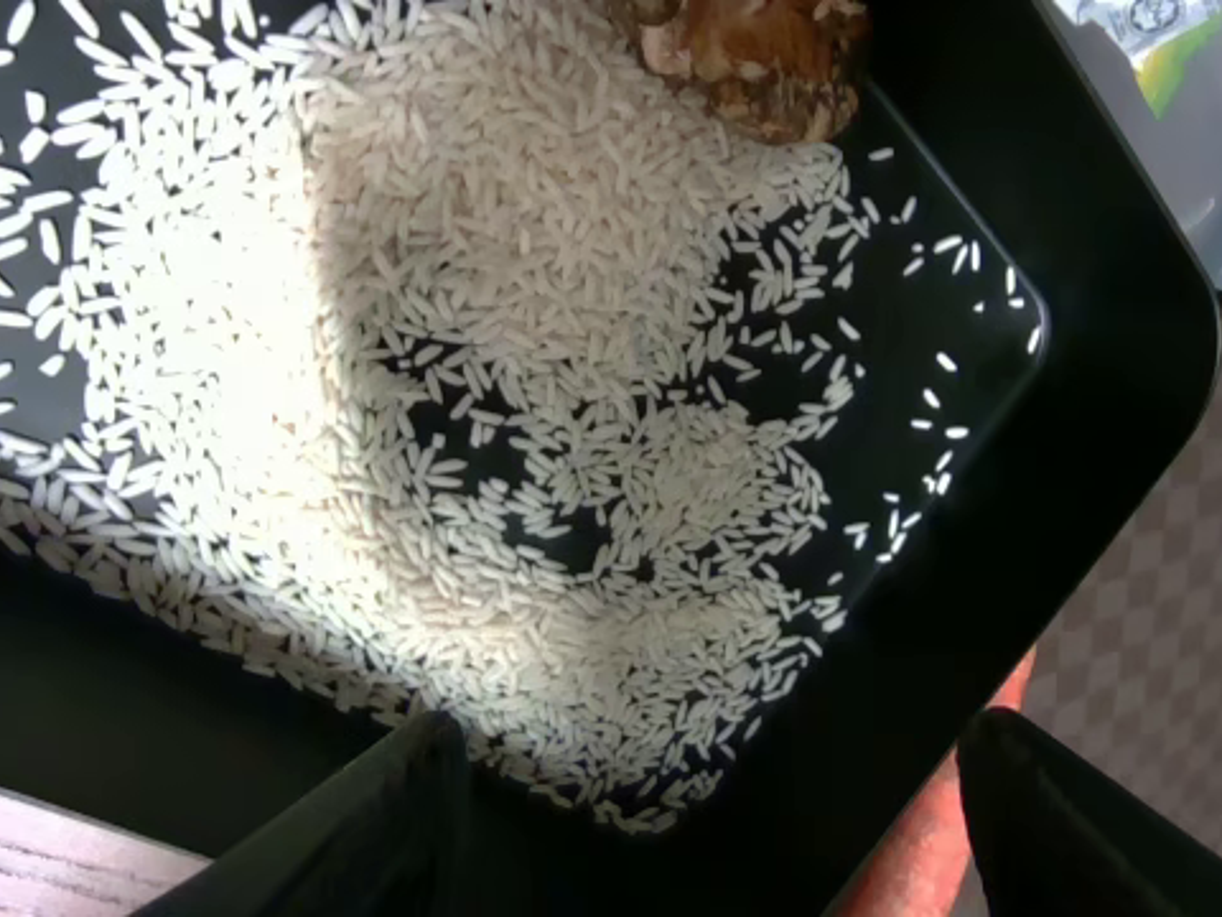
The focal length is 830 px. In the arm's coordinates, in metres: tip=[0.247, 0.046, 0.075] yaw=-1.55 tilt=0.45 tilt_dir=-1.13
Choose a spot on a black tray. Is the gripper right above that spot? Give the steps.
Black tray: at (80, 709)
Going straight down, the gripper lands at: (547, 522)
Gap right in the picture ≈ -0.076 m
Gap up in the picture ≈ -0.012 m
Picture right, in the arm's axes = (cos(yaw), sin(yaw)) = (cos(-1.55), sin(-1.55)) = (0.021, -1.000)
Picture up, in the arm's axes = (-sin(yaw), cos(yaw)) = (1.000, 0.021)
Move = gap right · picture right + gap up · picture up = -0.076 · (0.021, -1.000) + (-0.012) · (1.000, 0.021) = (-0.014, 0.076) m
Target = tip + move = (0.247, 0.046) + (-0.014, 0.076) = (0.233, 0.122) m
Length of the move = √((-0.014)² + 0.076²) = 0.077 m
Lined up (within 0.02 m)? 0.077 ≥ 0.02, so no
